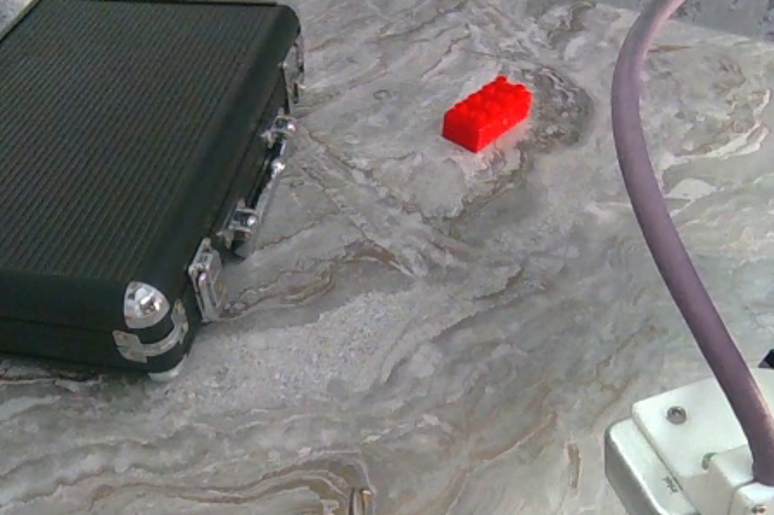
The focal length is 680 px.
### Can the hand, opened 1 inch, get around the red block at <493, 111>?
No

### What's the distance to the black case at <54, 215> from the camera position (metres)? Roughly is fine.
0.34 metres

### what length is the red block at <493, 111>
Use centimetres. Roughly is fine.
7 centimetres

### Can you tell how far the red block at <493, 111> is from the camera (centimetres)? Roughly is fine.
47 centimetres

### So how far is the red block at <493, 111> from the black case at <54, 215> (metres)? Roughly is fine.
0.30 metres

